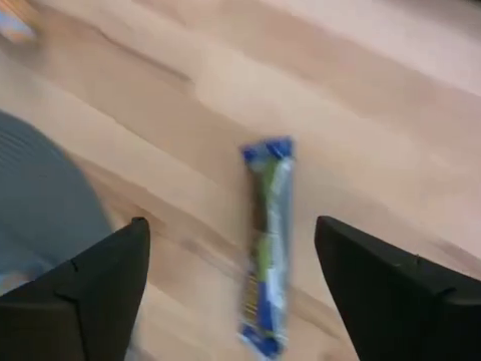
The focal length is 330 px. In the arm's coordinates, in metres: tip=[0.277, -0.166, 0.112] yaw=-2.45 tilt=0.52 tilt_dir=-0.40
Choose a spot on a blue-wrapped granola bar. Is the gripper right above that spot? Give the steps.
Blue-wrapped granola bar: pixel (265, 246)
Where the gripper would land: (265, 223)
Error right in the image ≈ -0.001 m
Error up in the image ≈ -0.014 m
Image right, in the arm's axes = (cos(yaw), sin(yaw)) = (cos(-2.45), sin(-2.45)) = (-0.770, -0.638)
Image up, in the arm's axes = (-sin(yaw), cos(yaw)) = (0.638, -0.770)
Move = error right × image right + error up × image up = -0.001 × (-0.770, -0.638) + (-0.014) × (0.638, -0.770) = (-0.008, 0.011) m
Goal = tip + move = (0.277, -0.166) + (-0.008, 0.011) = (0.269, -0.155) m
Distance to move = √((-0.008)² + 0.011²) = 0.014 m
Lined up (within 0.02 m)? 0.014 < 0.02, so yes
